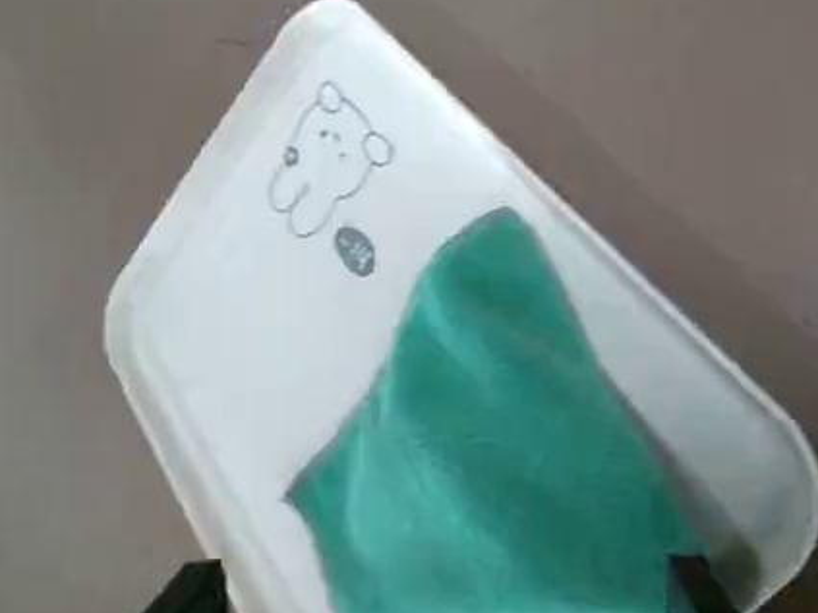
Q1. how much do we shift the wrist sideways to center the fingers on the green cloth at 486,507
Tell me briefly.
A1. 5 mm right, approximately.

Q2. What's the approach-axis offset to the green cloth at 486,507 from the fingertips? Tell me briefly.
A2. 69 mm in the pointing direction.

